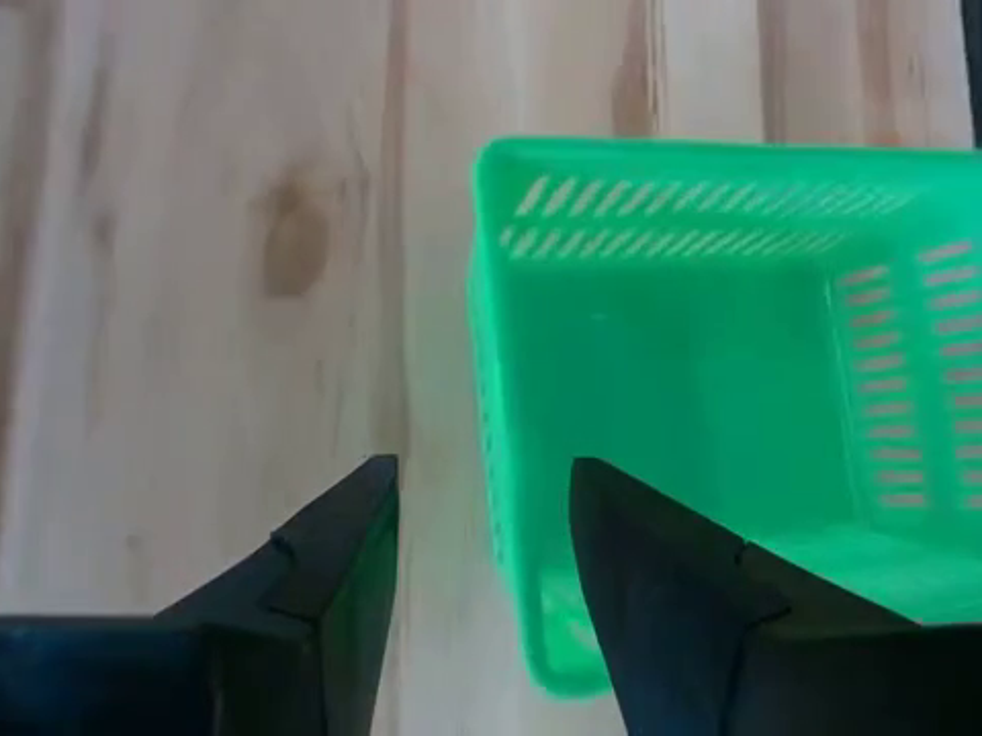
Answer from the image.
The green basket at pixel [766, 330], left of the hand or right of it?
Right.

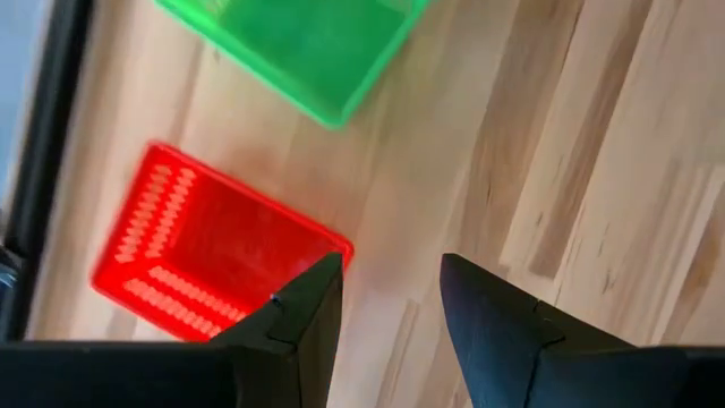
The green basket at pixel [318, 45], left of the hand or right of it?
Left.

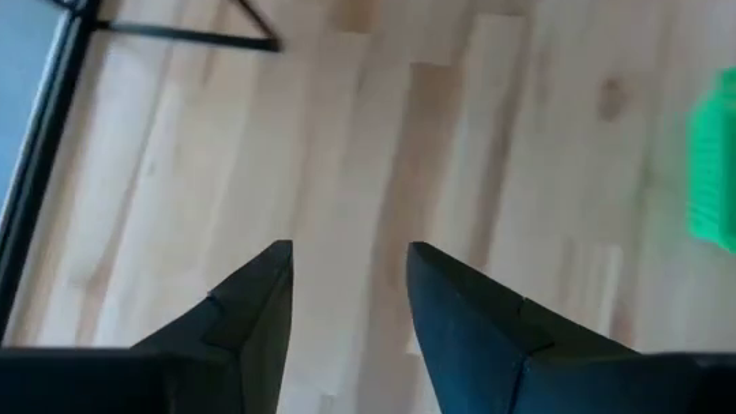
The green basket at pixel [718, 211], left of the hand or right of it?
Right.

